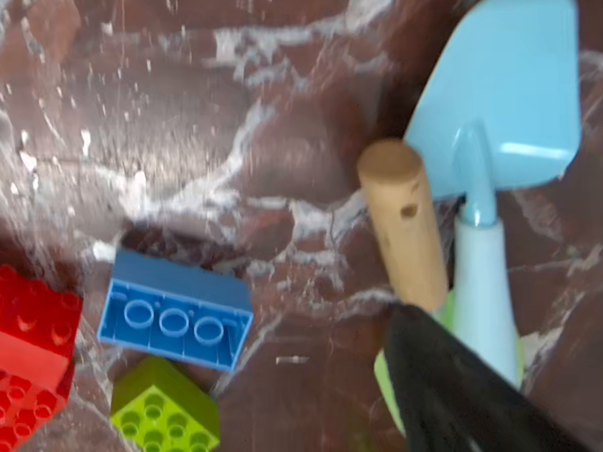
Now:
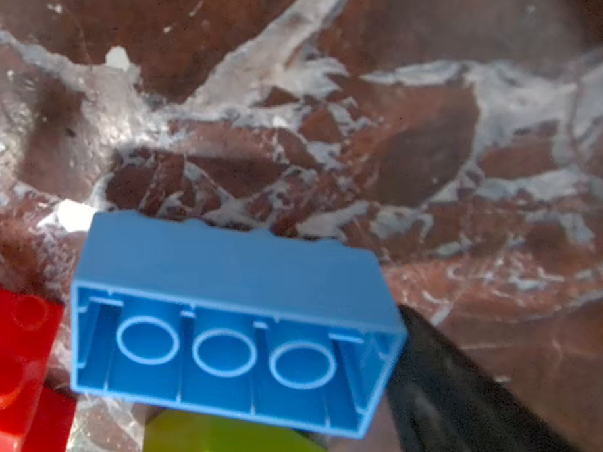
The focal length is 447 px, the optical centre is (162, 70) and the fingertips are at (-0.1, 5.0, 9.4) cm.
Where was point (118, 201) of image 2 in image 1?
[126, 245]
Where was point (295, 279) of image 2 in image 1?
[209, 287]
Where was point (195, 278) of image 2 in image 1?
[166, 283]
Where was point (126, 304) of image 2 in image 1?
[130, 296]
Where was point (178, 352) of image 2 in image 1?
[152, 321]
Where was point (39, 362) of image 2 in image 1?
[75, 326]
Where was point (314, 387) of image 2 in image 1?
[213, 343]
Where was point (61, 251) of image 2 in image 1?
[89, 269]
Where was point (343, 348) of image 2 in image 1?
[228, 325]
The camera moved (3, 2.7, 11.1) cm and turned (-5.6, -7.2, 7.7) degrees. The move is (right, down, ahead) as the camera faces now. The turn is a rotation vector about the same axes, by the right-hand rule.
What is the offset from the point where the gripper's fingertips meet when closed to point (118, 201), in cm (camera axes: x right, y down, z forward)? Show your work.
Same point in image 1: (126, 245)
Lens distortion: small
Corrected for the turn = (126, 245) rotated by (5.6, 7.2, -7.7) degrees = (203, 196)
Parallax in x = 203 − 118 = 85 px
Pixels from centre = 203 − 162 = 41 px
Depth = (focal length × move right − pixels from centre × move ahead) ÷ parallax = (447 × 3 − 41 × 11.1) ÷ 85 = (1341 − 455.1) ÷ 85 = 885.9 ÷ 85 = 10.4 cm
Right of the camera = (x − centre x) × depth ÷ focal length = (118 − 162) × 10.4 ÷ 447 = -1.0 cm
Down from the camera = (y − centre y) × depth ÷ focal length = (201 − 70) × 10.4 ÷ 447 = 3.0 cm
Offset = (right, down, depth) − fingertips = (-1.0, 3.0, 10.4) − (-0.1, 5.0, 9.4) = (-0.9, -2.0, 1.0) cm
Between the fingers? no
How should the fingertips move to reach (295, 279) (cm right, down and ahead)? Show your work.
Same point in image 1: (209, 287)
Lens distortion: small, but non-square pixels can throw off triangulation
Estimated depth ≈ 9.1 cm
Right of the camera ≈ 2.7 cm
Down from the camera ≈ 4.0 cm
Offset = (right, down, depth) − fingertips = (2.7, 4.0, 9.1) − (-0.1, 5.0, 9.4) = (2.8, -1.0, -0.3) cm
Between the fingers? maybe
